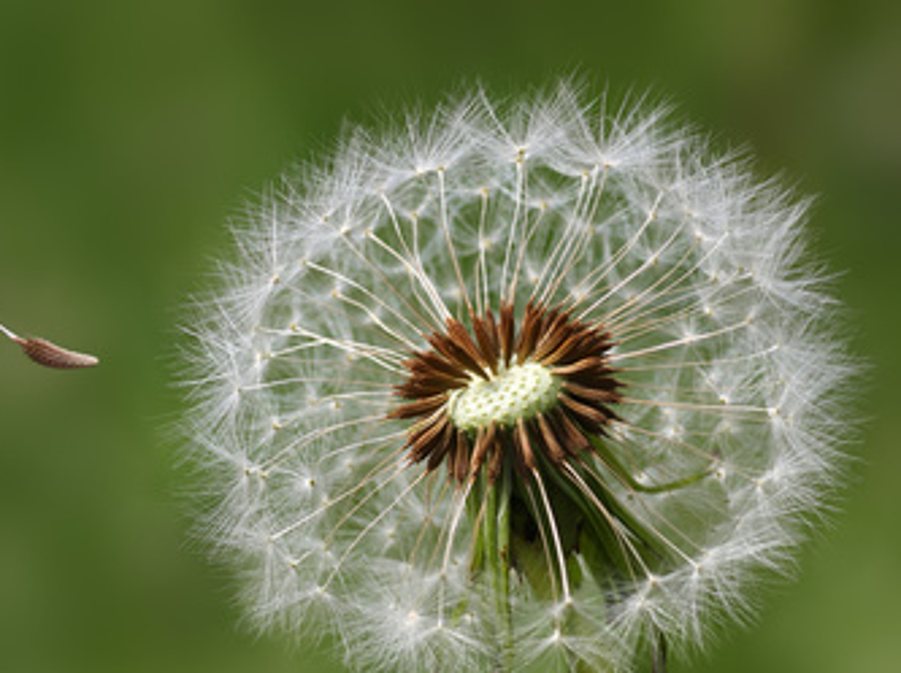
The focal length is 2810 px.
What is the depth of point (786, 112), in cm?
25.5
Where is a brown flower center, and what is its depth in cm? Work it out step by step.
Location: (507, 393)
Edge pixels: (390, 417), (612, 366)
Span in pixels = √((612 − 390)² + (417 − 366)²) = 228 px
Real span ≈ 1.5 cm
Depth = focal length × real span / span in pixels = 2810 × 1.5 / 228 = 18.5 cm
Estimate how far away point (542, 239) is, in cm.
20.2
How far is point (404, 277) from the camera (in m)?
0.20
